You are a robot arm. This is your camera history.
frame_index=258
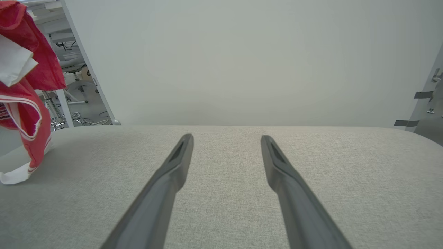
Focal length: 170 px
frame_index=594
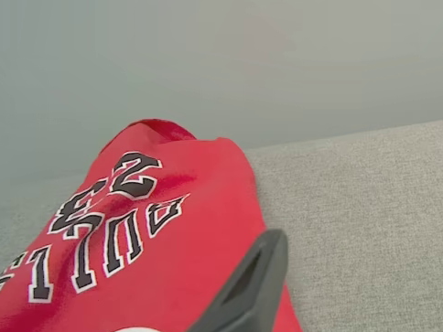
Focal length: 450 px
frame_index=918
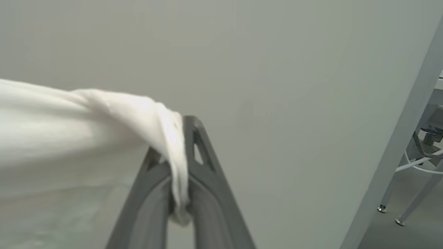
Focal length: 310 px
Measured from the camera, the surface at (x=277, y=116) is 0.445 meters away.
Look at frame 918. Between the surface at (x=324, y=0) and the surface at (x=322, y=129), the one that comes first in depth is the surface at (x=324, y=0).
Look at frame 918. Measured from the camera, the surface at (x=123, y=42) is 0.372 meters away.
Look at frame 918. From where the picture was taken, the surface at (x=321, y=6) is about 0.379 meters away.
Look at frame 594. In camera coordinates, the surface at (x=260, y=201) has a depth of 0.359 meters.
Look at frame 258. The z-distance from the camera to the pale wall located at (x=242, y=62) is 0.545 meters.
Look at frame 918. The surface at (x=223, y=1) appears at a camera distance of 0.363 meters.
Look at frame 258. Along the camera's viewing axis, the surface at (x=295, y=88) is 0.544 meters out.
